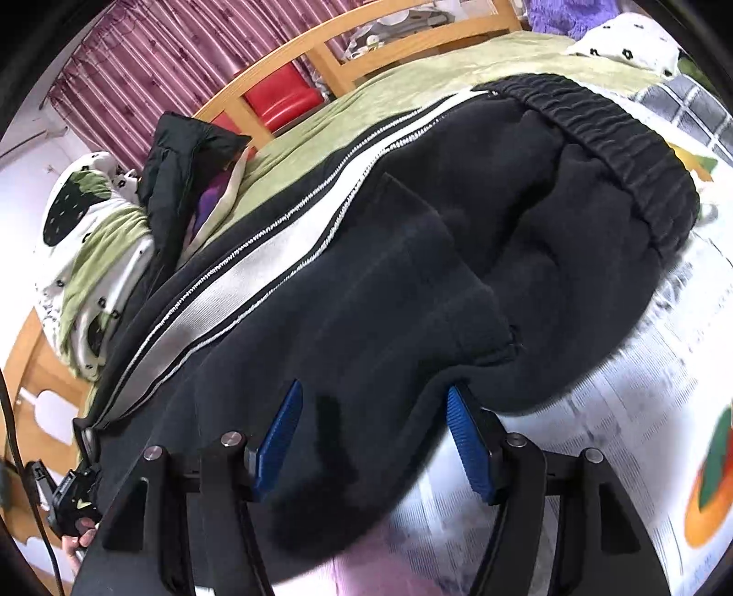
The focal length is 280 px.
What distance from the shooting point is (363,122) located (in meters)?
0.396

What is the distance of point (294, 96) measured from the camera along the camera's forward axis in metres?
1.217

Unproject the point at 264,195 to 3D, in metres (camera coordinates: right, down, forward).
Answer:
(-0.179, -0.194, 0.419)

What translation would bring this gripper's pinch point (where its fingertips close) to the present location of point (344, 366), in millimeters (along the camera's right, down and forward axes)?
(-14, -11, 1)

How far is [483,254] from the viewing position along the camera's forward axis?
0.134m

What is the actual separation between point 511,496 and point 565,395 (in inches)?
2.19

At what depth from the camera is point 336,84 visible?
0.595m

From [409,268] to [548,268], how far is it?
2.67 inches

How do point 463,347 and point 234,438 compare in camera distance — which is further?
point 463,347

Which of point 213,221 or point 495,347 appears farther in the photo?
point 213,221

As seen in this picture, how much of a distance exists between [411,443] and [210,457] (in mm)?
77

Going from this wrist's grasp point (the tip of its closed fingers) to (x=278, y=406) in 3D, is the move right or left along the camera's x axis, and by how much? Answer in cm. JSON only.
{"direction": "left", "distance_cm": 3.5}

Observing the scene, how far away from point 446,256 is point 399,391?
0.213 ft

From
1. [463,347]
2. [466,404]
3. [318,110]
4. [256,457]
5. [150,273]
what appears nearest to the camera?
[256,457]

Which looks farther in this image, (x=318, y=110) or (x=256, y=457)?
(x=318, y=110)

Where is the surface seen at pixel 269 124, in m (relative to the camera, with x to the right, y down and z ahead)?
(-0.567, -1.026, 1.234)

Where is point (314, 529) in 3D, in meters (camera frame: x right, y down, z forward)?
(-0.026, 0.100, 0.100)

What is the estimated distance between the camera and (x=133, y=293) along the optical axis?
40.2cm

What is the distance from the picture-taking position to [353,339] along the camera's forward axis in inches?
5.24

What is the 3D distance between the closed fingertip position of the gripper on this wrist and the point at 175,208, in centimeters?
51.7

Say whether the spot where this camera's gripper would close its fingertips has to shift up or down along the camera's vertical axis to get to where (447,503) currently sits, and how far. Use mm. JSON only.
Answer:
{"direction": "down", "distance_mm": 37}

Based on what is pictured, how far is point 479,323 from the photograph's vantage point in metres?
0.113

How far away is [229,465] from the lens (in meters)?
0.064

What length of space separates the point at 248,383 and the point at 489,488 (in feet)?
0.428

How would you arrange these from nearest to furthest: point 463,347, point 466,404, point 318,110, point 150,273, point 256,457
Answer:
1. point 256,457
2. point 466,404
3. point 463,347
4. point 150,273
5. point 318,110

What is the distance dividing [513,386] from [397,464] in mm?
57

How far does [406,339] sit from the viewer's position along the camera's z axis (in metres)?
0.123
